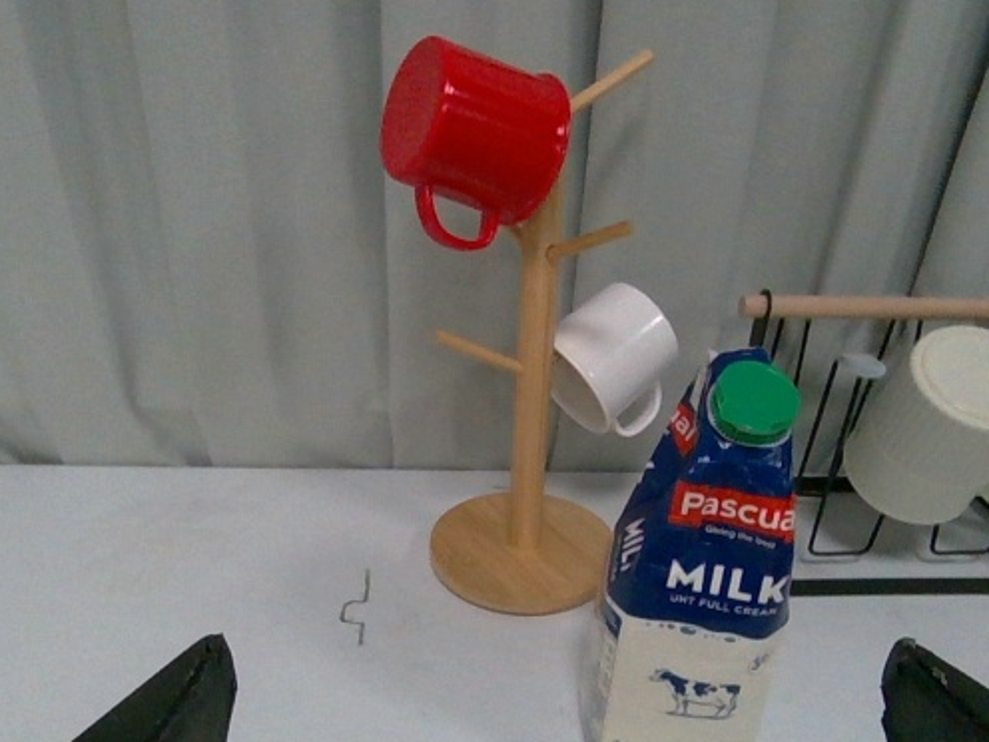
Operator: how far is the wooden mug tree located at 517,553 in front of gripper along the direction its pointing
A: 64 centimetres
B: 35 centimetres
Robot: B
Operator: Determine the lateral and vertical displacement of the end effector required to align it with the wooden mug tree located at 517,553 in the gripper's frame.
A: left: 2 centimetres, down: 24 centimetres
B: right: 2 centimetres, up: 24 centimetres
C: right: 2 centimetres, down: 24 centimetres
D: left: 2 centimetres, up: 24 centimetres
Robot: C
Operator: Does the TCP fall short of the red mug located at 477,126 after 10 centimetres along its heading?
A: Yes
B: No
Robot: A
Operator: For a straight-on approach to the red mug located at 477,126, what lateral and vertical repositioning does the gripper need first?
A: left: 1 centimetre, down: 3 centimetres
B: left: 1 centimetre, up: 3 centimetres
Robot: B
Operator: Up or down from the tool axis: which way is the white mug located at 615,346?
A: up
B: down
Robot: B
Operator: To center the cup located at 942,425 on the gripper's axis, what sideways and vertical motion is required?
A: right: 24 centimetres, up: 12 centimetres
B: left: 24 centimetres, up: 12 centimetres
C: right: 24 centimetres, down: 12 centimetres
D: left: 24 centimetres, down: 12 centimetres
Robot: C
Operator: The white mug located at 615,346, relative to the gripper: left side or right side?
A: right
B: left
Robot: A
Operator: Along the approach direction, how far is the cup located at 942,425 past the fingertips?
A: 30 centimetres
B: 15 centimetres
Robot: A
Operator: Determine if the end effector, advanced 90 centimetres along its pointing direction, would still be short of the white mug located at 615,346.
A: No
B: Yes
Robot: A
